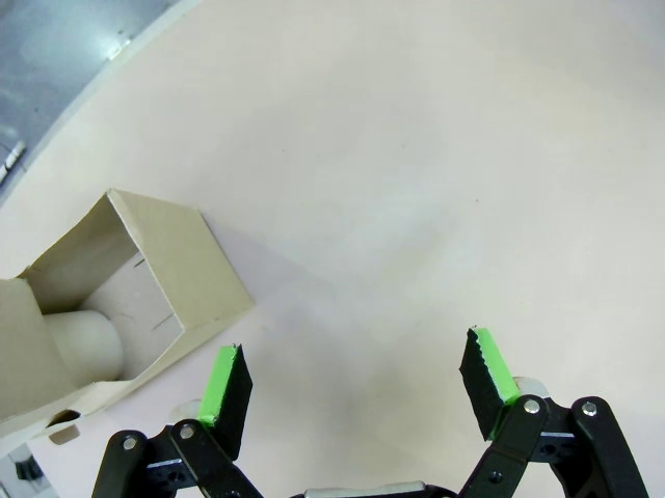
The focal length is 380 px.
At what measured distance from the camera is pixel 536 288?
22.0 centimetres

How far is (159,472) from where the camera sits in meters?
0.082

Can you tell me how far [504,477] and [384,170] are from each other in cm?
20.0

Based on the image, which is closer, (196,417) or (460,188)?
(196,417)

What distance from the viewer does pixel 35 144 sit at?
1301 mm

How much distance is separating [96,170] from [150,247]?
173 millimetres

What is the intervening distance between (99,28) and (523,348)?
1983 millimetres

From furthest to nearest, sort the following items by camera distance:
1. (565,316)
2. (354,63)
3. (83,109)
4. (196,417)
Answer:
(83,109) > (354,63) > (565,316) > (196,417)

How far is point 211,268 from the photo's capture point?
0.221m

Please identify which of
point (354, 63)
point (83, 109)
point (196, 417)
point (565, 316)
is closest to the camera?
point (196, 417)

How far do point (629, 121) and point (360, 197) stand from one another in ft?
0.730

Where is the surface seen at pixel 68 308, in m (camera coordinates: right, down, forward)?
(-0.221, 0.045, 0.260)

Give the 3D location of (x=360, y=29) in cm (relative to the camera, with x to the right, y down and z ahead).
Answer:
(2.1, -16.8, 24.7)

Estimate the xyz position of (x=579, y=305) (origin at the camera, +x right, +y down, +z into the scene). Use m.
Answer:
(0.166, 0.034, 0.215)

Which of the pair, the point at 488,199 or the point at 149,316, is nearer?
the point at 488,199

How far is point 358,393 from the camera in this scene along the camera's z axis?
0.765 ft

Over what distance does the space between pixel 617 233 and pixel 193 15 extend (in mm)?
383

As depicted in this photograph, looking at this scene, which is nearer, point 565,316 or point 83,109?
point 565,316

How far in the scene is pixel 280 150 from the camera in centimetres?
25.0

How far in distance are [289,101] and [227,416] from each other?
21.5 cm

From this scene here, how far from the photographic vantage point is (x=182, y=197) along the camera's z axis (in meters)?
0.259

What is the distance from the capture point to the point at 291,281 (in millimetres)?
244

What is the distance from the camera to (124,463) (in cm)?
7.6
